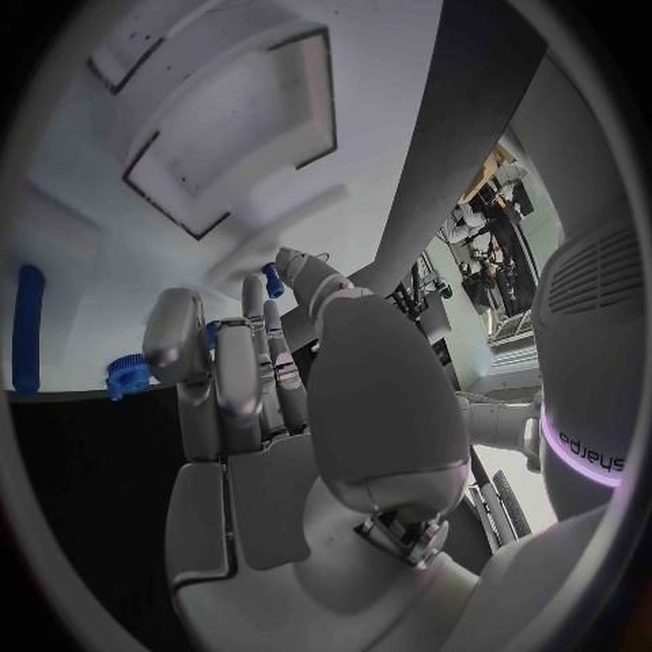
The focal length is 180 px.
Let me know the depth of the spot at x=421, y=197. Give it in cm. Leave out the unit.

16.9

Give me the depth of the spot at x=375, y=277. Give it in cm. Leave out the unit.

35.8

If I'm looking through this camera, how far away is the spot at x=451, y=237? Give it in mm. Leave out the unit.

1853

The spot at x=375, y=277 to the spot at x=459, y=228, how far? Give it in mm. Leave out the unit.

2335

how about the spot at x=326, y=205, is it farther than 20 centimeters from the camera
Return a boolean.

False

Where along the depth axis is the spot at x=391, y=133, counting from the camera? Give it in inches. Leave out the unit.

3.2

